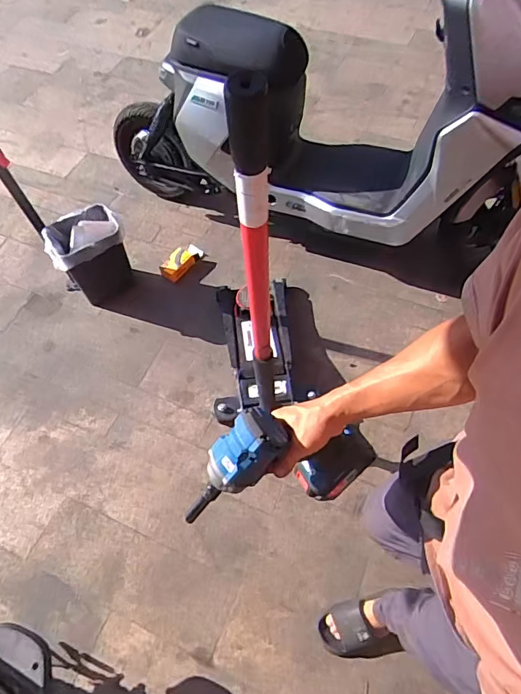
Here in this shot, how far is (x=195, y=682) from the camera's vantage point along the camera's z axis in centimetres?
113.9

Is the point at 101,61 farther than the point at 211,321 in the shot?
Yes

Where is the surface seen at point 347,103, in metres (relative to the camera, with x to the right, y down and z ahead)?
(0.402, -1.126, 2.161)

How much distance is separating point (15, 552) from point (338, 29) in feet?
8.705

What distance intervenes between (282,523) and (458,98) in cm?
120.6

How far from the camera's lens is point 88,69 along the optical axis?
2.308m

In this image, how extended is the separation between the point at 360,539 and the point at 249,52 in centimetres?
141.6

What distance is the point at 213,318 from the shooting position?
1.664 meters

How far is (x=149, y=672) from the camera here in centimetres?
115.3

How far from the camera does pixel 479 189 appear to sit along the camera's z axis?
1.347m

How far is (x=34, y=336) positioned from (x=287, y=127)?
1.125 m

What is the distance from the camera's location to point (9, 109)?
2175mm

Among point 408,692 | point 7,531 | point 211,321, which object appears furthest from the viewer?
point 211,321

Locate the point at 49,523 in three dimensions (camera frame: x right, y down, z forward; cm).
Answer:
(-60.1, 50.5, 133.8)

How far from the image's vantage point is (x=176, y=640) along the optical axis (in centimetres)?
117.9

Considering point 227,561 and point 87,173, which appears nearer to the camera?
point 227,561

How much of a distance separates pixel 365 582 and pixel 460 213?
1098 millimetres

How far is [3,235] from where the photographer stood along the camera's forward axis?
1.850 meters

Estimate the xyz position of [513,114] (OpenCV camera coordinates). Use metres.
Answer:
(0.630, -0.579, 1.167)

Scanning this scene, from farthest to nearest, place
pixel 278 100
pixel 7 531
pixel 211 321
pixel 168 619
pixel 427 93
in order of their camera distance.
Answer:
pixel 427 93
pixel 211 321
pixel 278 100
pixel 7 531
pixel 168 619

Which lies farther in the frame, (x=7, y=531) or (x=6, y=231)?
(x=6, y=231)

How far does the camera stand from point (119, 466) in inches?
55.25

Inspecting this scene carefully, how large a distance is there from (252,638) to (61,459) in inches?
29.39
